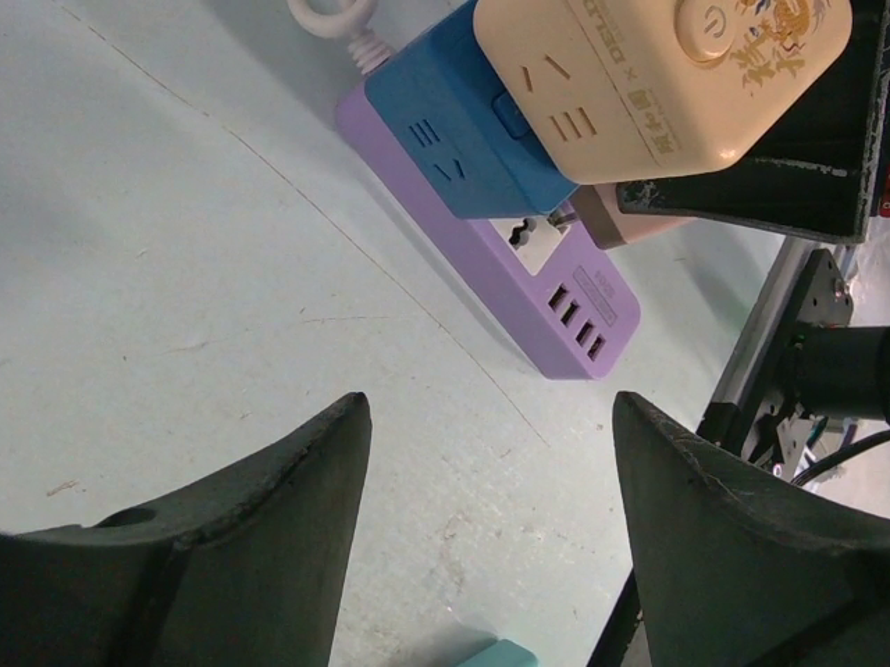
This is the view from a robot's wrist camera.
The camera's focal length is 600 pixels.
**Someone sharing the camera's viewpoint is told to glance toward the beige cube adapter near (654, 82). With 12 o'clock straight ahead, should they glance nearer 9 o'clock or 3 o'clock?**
3 o'clock

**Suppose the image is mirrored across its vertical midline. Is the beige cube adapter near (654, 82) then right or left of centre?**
left

